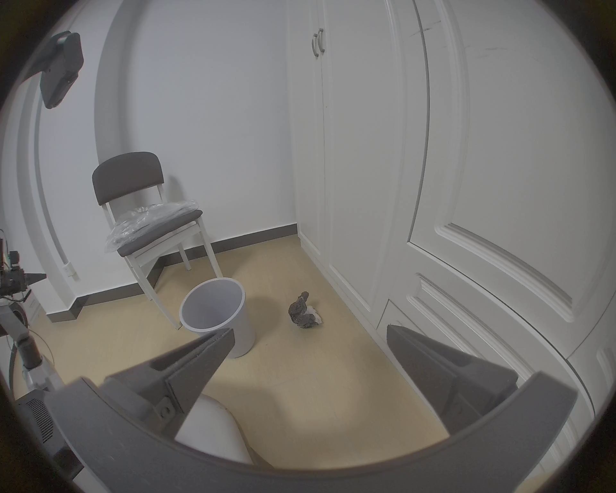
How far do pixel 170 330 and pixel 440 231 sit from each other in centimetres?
105.4

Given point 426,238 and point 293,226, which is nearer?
point 426,238

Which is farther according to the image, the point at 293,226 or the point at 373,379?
the point at 293,226

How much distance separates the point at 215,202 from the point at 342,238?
0.891 meters

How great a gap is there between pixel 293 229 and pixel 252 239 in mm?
338

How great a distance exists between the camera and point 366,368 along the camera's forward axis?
0.484 metres

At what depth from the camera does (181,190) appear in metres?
0.875

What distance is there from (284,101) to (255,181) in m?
0.571

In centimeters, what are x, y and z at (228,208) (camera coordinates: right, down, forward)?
(-55.0, -26.9, 106.2)

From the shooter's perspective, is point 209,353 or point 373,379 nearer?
point 209,353

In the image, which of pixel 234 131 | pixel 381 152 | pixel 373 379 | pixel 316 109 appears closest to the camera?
pixel 381 152

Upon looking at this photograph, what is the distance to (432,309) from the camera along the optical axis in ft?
0.961

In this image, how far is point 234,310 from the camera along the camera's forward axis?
62.2 cm

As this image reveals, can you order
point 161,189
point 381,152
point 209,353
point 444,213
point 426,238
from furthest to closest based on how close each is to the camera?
point 161,189, point 381,152, point 426,238, point 444,213, point 209,353

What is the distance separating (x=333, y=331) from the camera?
24.60 inches

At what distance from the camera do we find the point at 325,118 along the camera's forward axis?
1.606ft

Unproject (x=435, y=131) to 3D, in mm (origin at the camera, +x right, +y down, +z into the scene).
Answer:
(220, -200, 203)

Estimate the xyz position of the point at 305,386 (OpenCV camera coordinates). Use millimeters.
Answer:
(-7, 456, 445)

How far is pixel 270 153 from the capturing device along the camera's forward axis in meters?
0.998

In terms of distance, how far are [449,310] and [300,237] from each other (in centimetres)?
92.8

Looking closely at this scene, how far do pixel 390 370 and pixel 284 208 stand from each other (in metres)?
1.156

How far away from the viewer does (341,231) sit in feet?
1.962

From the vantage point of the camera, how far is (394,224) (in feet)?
1.183
